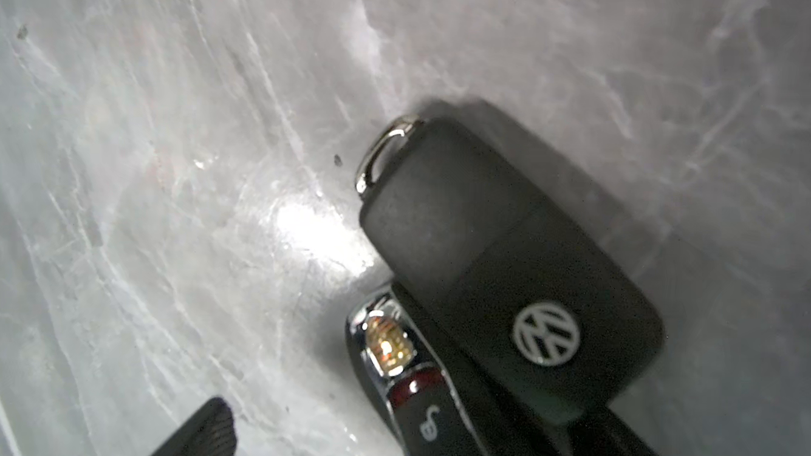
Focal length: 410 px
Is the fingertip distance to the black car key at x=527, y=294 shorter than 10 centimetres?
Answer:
yep
